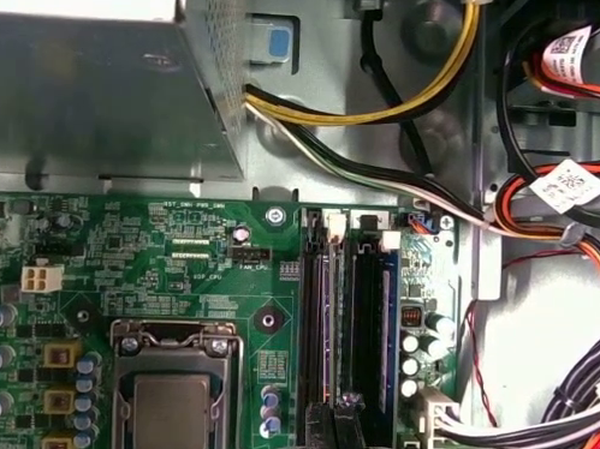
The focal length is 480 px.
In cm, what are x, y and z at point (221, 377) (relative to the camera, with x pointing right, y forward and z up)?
(-3.2, 19.1, -6.2)

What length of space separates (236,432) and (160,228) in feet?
0.293

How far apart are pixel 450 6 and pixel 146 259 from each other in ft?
0.576

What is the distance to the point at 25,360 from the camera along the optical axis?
0.623ft

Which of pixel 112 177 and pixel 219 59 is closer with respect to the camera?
pixel 219 59

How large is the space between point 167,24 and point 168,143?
0.243ft

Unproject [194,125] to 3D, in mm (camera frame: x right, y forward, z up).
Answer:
(-24, 109, 22)

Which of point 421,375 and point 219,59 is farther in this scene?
point 421,375

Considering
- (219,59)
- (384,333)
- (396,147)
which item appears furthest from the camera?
(396,147)

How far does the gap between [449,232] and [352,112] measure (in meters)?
0.068

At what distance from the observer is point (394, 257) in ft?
0.599

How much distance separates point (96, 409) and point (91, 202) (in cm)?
8.4

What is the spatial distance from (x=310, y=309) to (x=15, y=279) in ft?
0.394

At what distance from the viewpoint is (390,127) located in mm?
214

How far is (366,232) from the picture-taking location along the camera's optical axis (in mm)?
190

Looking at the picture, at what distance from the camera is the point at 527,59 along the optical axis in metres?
0.169

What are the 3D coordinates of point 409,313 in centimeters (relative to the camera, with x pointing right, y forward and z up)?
(4.5, 19.5, -3.7)

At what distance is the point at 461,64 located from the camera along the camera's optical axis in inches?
5.96

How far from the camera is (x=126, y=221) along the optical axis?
0.641 feet

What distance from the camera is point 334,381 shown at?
18.8cm

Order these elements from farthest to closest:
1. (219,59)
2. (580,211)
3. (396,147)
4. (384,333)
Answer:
(396,147)
(384,333)
(580,211)
(219,59)

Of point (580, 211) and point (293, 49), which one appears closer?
point (580, 211)

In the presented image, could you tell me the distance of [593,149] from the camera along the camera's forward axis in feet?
0.703
